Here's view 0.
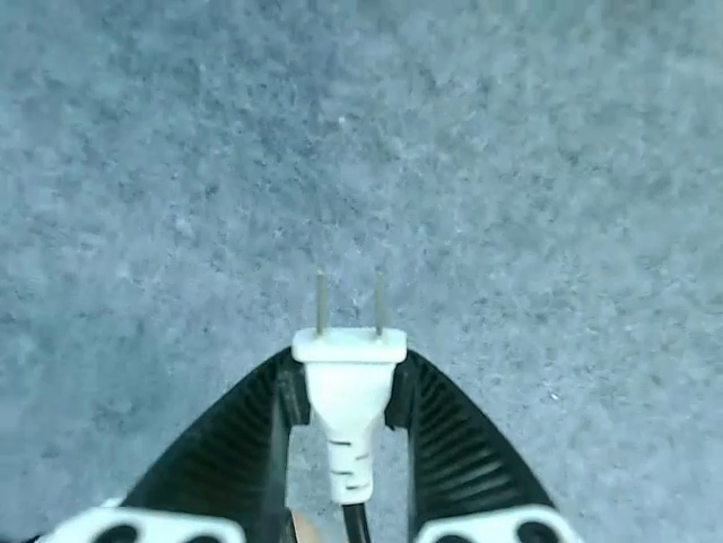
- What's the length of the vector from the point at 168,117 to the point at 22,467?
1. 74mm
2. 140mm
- 2
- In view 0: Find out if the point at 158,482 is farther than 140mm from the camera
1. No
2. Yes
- 1
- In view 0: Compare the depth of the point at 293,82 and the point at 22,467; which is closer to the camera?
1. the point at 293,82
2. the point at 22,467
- 1
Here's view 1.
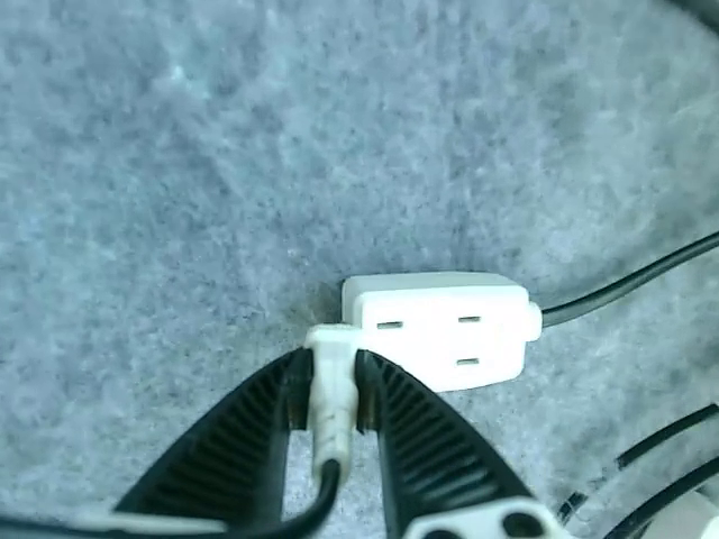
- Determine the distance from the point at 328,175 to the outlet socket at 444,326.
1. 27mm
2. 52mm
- 2
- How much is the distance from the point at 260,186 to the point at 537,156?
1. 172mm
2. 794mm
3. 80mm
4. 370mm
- 3
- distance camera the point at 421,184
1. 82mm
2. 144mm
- 2
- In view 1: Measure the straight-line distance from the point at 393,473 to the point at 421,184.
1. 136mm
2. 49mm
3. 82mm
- 3
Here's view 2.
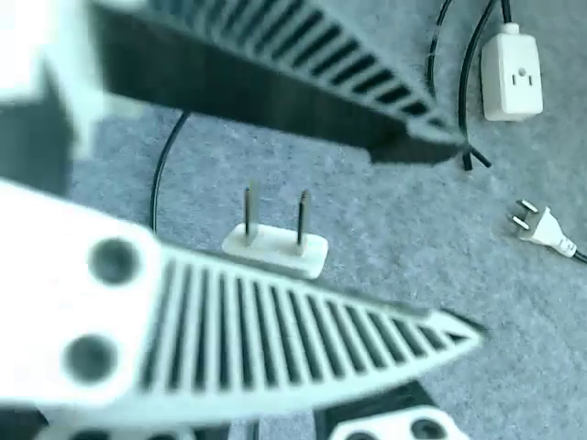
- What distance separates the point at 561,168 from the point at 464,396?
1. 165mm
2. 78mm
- 1
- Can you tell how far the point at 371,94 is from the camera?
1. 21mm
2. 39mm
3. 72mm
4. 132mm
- 3
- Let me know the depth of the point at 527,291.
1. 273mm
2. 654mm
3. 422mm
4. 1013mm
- 1
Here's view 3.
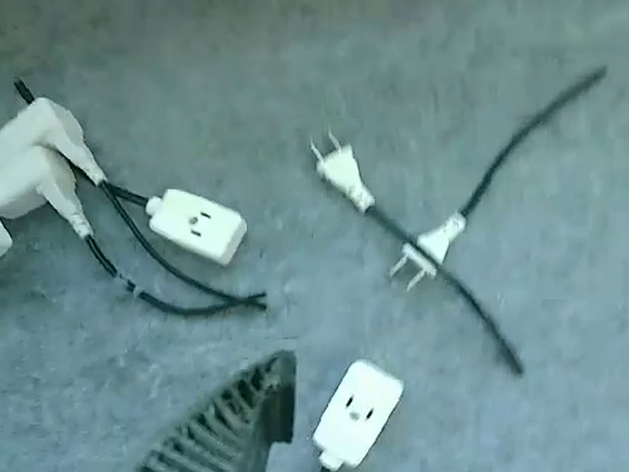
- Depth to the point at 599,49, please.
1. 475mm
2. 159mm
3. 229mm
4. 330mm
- 4
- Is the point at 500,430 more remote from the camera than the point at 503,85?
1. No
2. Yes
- 1
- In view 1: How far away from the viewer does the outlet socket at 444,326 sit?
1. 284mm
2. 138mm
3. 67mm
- 2
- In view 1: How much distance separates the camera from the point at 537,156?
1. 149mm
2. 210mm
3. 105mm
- 1
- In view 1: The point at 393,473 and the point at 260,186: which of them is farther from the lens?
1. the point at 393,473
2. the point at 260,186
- 2
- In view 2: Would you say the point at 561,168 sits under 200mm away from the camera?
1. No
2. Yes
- 1
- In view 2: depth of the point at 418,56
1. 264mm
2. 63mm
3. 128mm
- 1
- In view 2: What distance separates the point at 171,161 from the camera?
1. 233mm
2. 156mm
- 1
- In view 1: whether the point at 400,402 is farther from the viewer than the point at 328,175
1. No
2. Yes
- 1
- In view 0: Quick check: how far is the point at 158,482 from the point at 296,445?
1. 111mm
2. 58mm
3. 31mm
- 1
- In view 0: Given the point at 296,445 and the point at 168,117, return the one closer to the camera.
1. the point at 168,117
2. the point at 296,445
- 1
